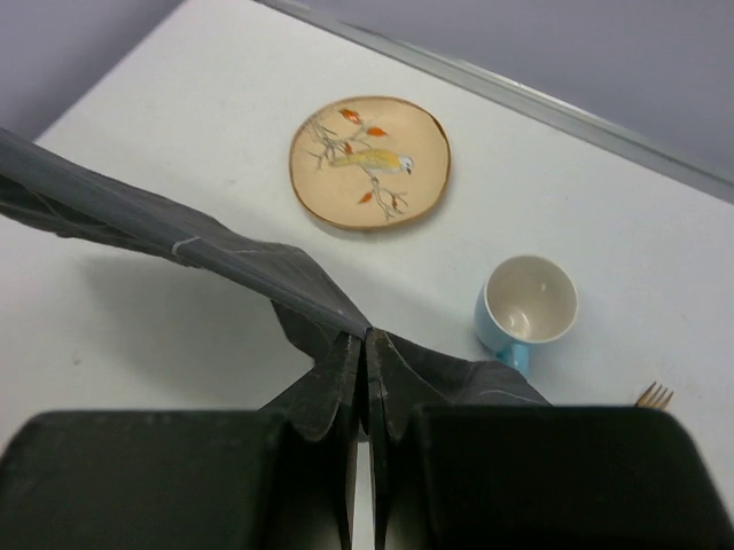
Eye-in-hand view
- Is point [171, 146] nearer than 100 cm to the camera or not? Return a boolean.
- True
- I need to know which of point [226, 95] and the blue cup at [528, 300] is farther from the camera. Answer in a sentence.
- Out of point [226, 95] and the blue cup at [528, 300], the one further from the camera is point [226, 95].
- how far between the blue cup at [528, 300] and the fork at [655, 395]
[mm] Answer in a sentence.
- Measured point to point, the blue cup at [528, 300] and the fork at [655, 395] are 156 mm apart.
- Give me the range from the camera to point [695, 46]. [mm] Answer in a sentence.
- The camera is separated from point [695, 46] by 451 mm.
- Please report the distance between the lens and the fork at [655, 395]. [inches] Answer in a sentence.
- In this image, the depth of the fork at [655, 395] is roughly 17.5 in.
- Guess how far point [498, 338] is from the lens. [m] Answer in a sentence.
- Measured from the camera, point [498, 338] is 0.399 m away.
